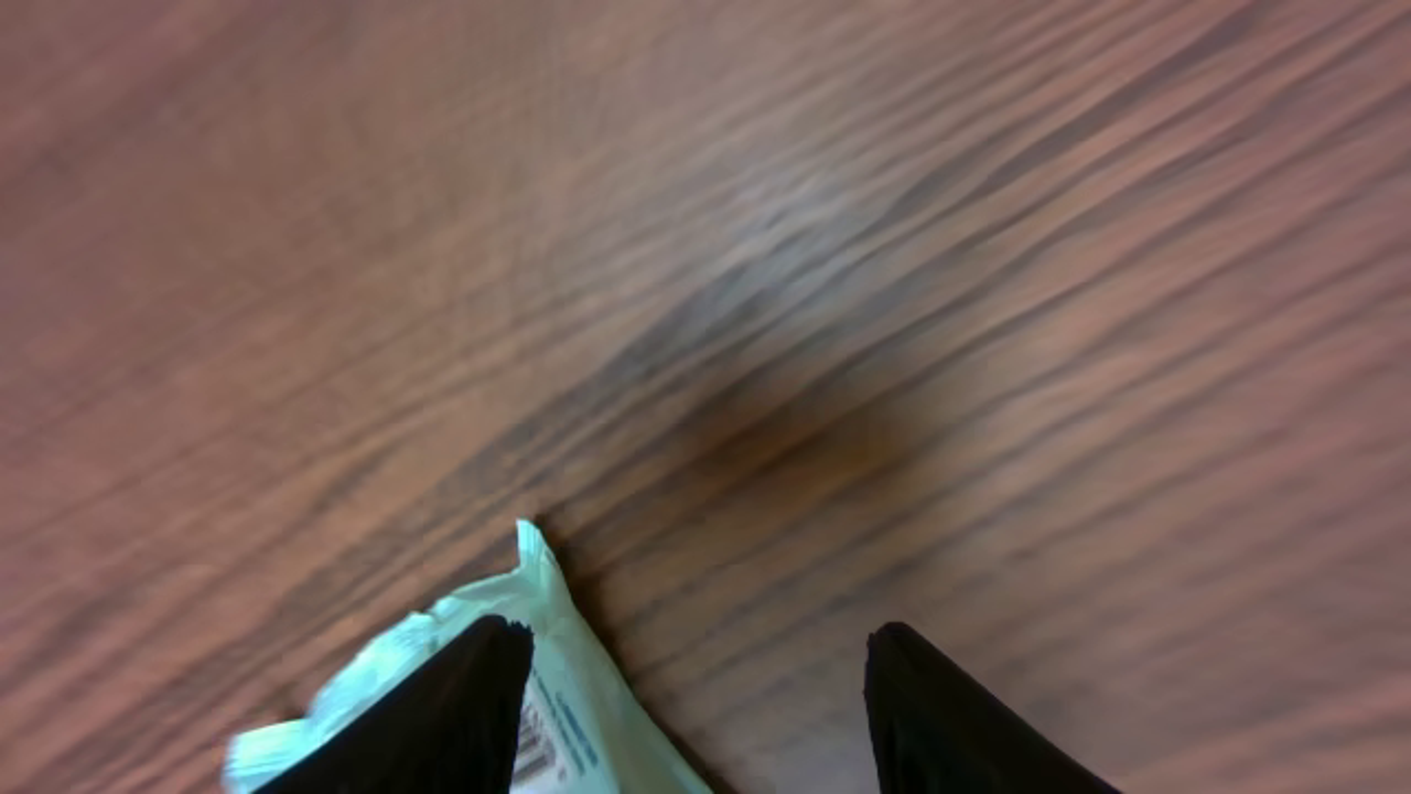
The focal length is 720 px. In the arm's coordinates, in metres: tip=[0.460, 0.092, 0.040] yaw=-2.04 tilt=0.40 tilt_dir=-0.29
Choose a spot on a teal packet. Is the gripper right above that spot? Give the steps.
Teal packet: at (596, 748)
Going straight down, the gripper lands at: (716, 566)
Error right in the image ≈ -0.023 m
Error up in the image ≈ -0.035 m
Image right, in the arm's axes = (cos(yaw), sin(yaw)) = (cos(-2.04), sin(-2.04)) = (-0.452, -0.892)
Image up, in the arm's axes = (-sin(yaw), cos(yaw)) = (0.892, -0.452)
Move = error right · image right + error up · image up = -0.023 · (-0.452, -0.892) + (-0.035) · (0.892, -0.452) = (-0.021, 0.036) m
Target = tip + move = (0.460, 0.092) + (-0.021, 0.036) = (0.439, 0.128) m
Distance to move = √((-0.021)² + 0.036²) = 0.042 m
Lined up (within 0.02 m)? 0.042 ≥ 0.02, so no
